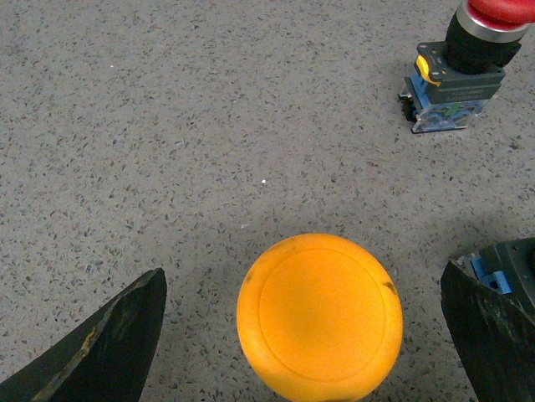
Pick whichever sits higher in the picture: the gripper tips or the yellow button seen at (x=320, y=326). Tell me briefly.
In the picture, the gripper tips appear higher than the yellow button seen at (x=320, y=326).
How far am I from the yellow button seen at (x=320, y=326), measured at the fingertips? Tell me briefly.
My estimate: 2.9 cm.
